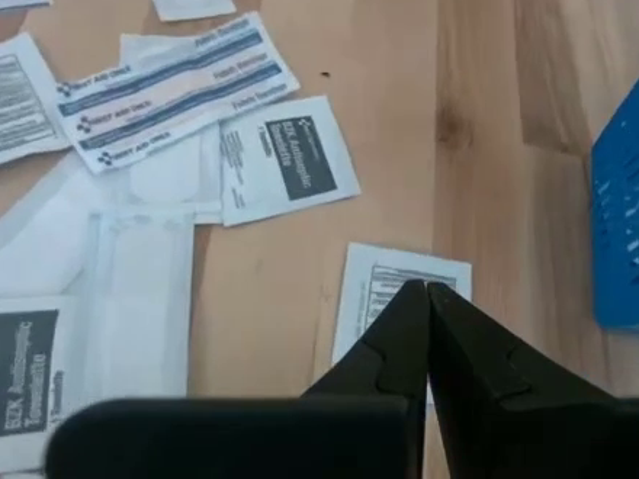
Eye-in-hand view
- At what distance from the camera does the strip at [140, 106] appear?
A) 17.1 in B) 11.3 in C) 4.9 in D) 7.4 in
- D
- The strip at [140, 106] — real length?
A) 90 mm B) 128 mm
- A
